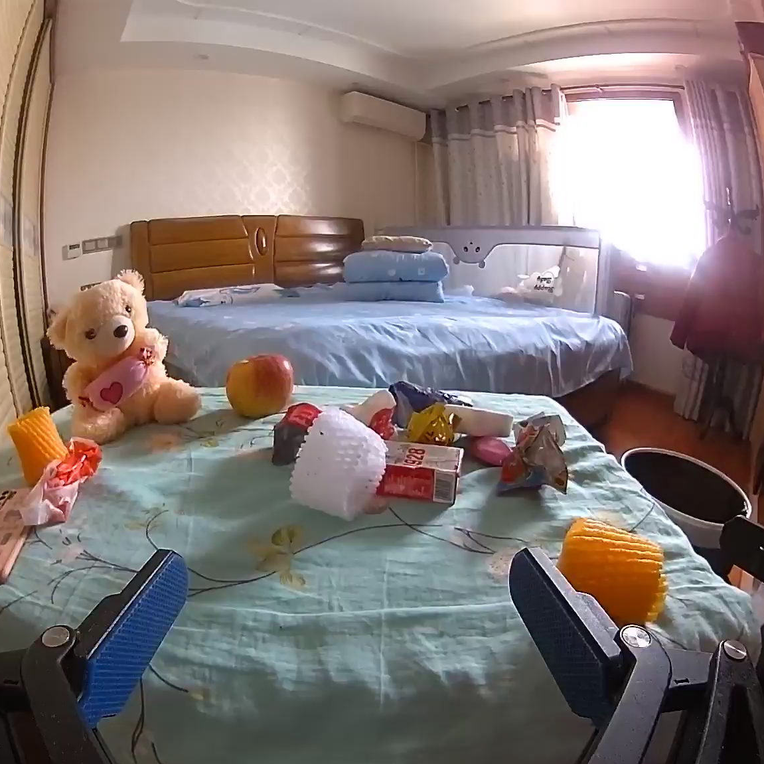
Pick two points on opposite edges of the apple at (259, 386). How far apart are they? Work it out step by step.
True size ≈ 9.1 cm
Edges: (226, 386), (293, 386)
Size in the image = 293 − 226 = 67 px
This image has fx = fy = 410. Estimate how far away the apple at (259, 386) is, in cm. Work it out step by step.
Distance from the camera = focal length × true size / size in the image = 410 × 9.1 / 67 = 55.7 cm
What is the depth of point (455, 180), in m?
2.916
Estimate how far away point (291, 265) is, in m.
2.729
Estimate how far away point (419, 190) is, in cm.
324.5
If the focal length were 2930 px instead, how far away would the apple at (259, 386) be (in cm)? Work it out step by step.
Distance from the camera = focal length × true size / size in the image = 2930 × 9.1 / 67 = 398.0 cm
